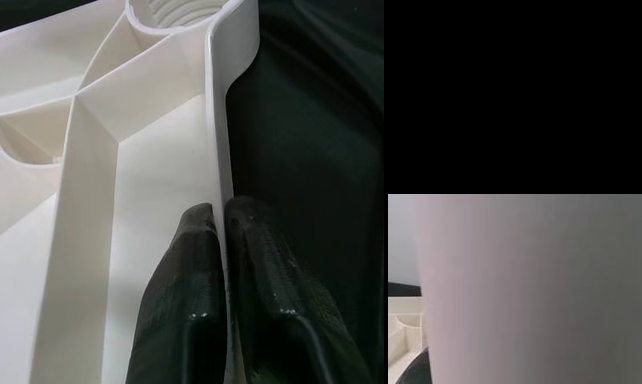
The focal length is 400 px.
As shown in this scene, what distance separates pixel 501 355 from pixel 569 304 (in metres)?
0.012

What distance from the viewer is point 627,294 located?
5.0 centimetres

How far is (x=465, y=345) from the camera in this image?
0.057 metres

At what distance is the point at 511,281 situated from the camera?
5.1 centimetres

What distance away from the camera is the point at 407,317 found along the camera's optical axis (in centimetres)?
49.1

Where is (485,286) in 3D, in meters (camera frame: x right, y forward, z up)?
(-0.004, 0.052, 0.000)

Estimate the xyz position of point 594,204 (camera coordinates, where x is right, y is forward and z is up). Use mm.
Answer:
(9, 46, 10)

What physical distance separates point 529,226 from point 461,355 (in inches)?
0.86

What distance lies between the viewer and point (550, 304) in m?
0.051

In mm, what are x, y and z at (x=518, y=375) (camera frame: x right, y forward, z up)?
(1, 55, -12)

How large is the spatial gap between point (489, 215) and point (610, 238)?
1.5cm

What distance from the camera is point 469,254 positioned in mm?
52

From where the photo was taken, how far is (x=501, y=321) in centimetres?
5.3

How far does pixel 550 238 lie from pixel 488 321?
14 millimetres

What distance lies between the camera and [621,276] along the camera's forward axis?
49 millimetres

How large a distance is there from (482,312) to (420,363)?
0.088 ft

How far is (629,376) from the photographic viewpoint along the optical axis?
0.054m
